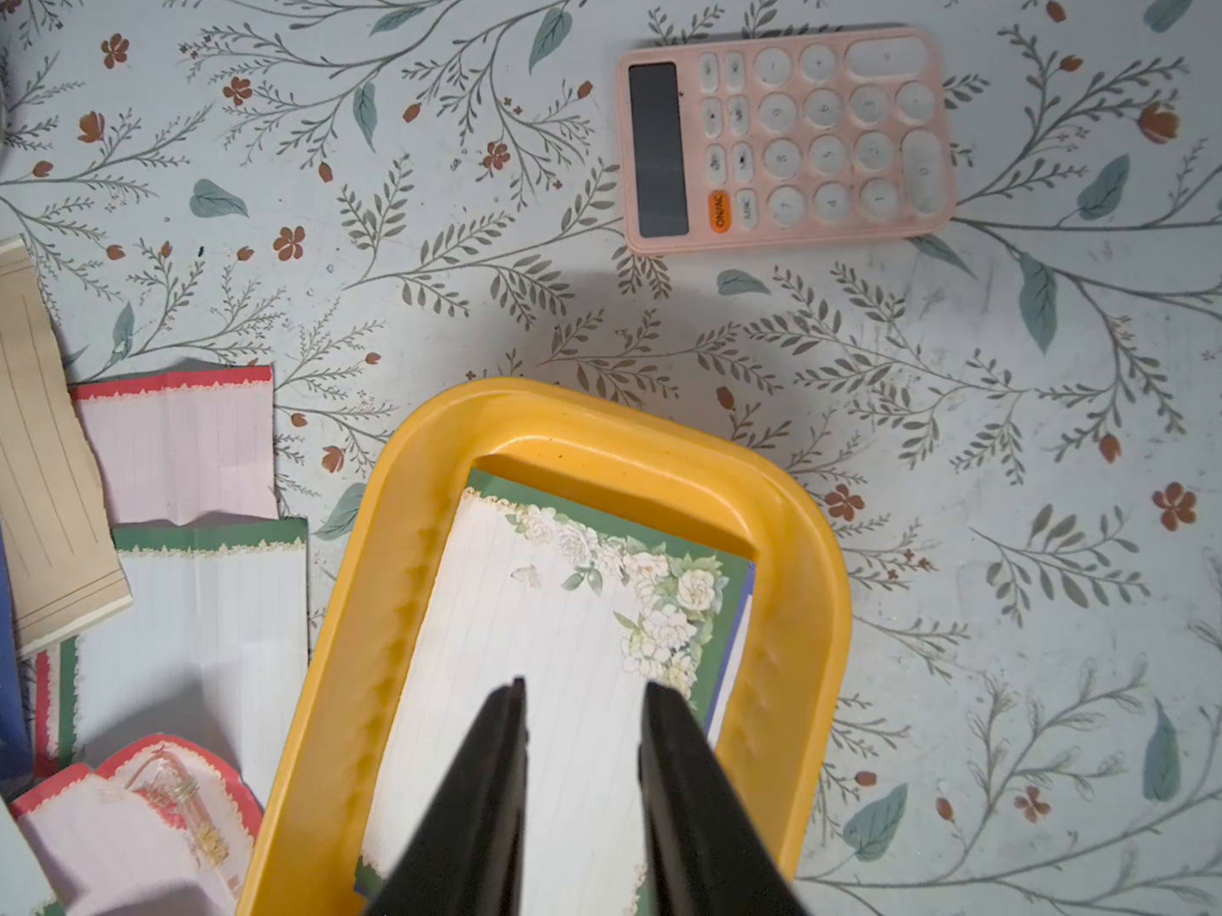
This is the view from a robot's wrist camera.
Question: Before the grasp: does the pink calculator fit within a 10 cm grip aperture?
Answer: Yes.

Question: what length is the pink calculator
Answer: 14.0 cm.

